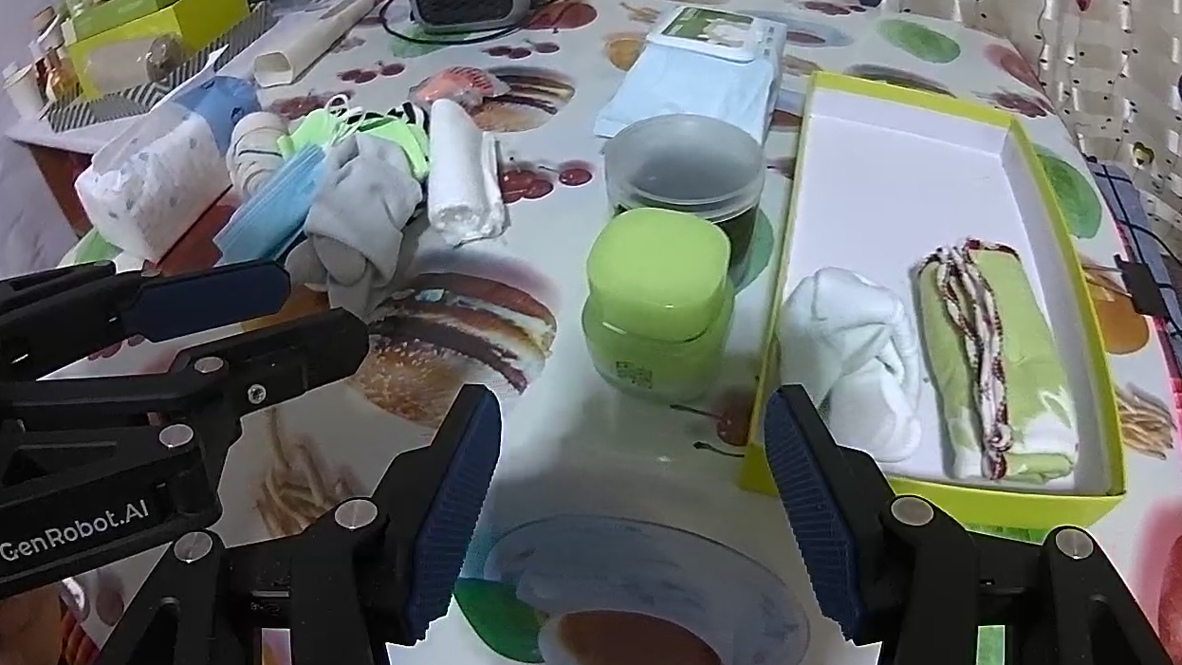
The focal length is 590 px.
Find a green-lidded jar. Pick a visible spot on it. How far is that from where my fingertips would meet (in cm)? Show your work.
Where the fingertips would meet: at (631, 412), depth ≈ 12.9 cm
Green-lidded jar: at (659, 302), depth ≈ 18.9 cm
Ahead = object depth - fingertip depth = 18.9 - 12.9 = 6.0 cm
Right of the fingertips ≈ 1.0 cm
Down from the fingertips ≈ -2.0 cm
Straight-line distance = √(ahead² + right² + down²) = √(6.0² + 1.0² + (-2.0)²) = 6.4 cm
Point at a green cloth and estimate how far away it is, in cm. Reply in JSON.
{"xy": [1044, 447], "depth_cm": 16.1}
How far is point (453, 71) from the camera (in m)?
0.38
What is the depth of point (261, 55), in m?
0.45
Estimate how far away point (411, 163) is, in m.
0.31
